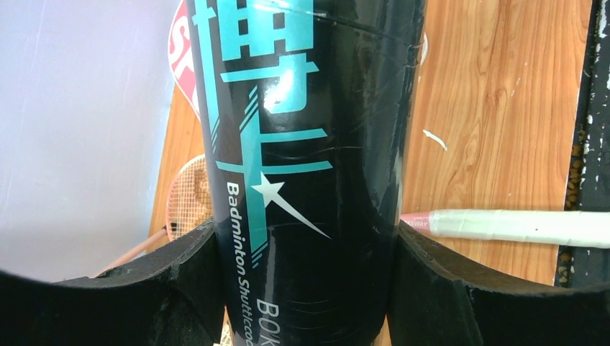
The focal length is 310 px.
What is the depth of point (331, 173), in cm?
7.5
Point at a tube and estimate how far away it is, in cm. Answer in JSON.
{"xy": [306, 63], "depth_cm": 6.6}
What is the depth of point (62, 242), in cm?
58.7
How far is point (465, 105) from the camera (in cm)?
30.5
